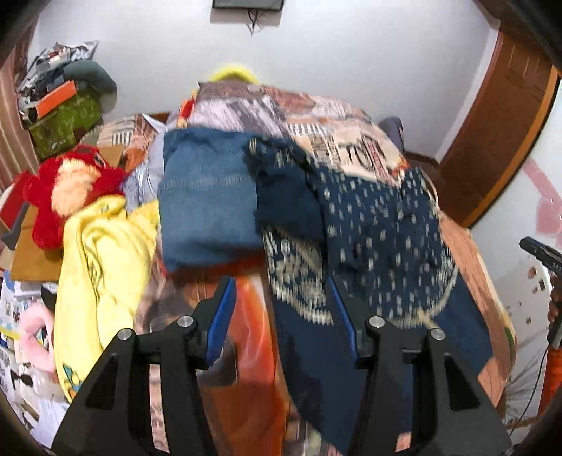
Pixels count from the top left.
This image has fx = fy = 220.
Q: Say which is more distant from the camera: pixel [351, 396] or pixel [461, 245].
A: Pixel [461, 245], I'd say.
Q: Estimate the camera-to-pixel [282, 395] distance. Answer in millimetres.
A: About 216 millimeters.
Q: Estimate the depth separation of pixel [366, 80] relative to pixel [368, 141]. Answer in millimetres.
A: 609 millimeters, approximately.
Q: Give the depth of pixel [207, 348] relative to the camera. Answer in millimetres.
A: It's about 64 millimeters away.
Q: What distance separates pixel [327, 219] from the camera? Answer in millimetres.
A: Approximately 287 millimeters.
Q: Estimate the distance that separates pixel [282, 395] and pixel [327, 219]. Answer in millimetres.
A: It's about 246 millimeters.
